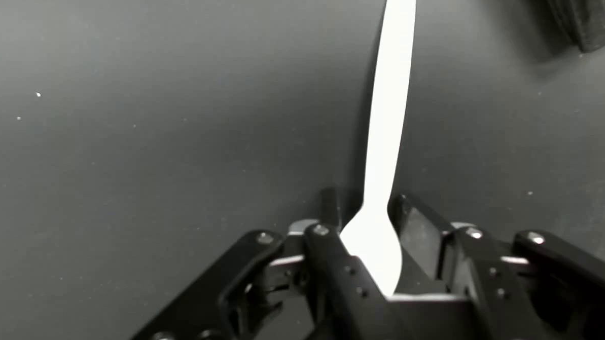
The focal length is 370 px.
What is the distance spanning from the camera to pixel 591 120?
160 mm

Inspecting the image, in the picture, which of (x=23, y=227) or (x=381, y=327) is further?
(x=23, y=227)

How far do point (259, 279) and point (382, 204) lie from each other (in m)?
0.082

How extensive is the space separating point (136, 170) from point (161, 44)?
0.192ft

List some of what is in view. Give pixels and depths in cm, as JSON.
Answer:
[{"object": "spoon", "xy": [384, 135], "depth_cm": 16.4}]

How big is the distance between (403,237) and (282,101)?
0.250 ft

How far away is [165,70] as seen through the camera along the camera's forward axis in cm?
16.0

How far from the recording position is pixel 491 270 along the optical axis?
9.9cm

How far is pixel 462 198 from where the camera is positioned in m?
0.172

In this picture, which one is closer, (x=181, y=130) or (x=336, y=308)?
(x=336, y=308)

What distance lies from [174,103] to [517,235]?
0.143 meters

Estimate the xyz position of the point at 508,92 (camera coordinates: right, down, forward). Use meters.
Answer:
(0.087, -0.033, 0.158)

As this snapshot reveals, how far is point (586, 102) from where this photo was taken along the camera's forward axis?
6.21 inches

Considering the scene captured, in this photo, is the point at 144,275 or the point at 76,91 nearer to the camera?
the point at 76,91

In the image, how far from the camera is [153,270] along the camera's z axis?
0.190m

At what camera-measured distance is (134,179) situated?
0.175m

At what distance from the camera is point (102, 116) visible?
0.167 metres

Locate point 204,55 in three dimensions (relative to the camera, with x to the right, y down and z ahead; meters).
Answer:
(-0.042, -0.048, 0.158)
